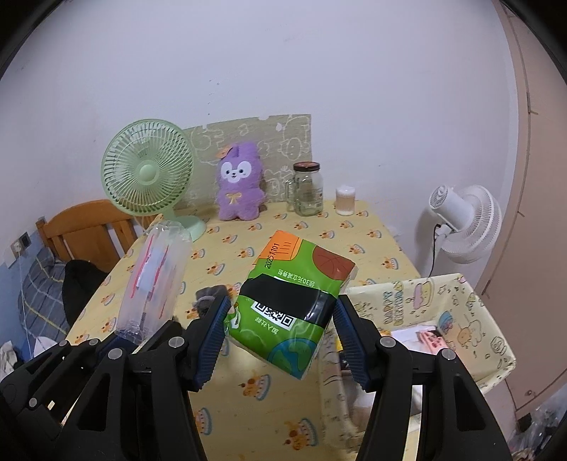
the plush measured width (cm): 12.5
